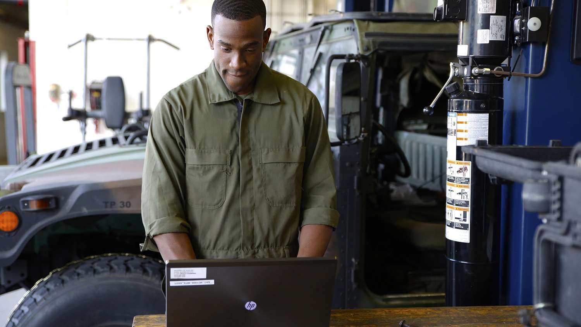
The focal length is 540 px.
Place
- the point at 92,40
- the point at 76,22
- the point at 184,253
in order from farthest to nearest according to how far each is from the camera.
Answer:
the point at 76,22 → the point at 92,40 → the point at 184,253

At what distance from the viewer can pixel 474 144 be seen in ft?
6.25

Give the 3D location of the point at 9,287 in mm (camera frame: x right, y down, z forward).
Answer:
(-1372, 607, 2645)

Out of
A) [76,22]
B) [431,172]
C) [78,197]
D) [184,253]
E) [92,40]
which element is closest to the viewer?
[184,253]

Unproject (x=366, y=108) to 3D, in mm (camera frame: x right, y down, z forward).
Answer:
(348, -252, 2488)

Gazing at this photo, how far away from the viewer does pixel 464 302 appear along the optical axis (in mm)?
2027

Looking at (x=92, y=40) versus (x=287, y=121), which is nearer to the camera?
(x=287, y=121)

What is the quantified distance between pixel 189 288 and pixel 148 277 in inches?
48.1

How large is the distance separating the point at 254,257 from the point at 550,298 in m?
0.93

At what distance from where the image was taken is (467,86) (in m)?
1.99

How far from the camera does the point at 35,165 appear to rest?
3031 mm

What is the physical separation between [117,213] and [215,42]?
1.24 metres

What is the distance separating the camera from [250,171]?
161 cm

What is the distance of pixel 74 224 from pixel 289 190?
55.9 inches

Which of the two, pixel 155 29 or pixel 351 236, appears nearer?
pixel 351 236

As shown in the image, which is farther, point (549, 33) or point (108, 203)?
point (108, 203)

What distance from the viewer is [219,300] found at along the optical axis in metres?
1.19

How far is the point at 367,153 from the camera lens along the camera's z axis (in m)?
2.61

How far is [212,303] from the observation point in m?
1.19

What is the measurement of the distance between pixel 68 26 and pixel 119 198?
6.77 metres

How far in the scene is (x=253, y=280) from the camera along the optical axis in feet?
3.92

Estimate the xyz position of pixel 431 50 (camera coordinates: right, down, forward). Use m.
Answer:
(0.68, -0.55, 2.62)

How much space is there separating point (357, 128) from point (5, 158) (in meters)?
12.2
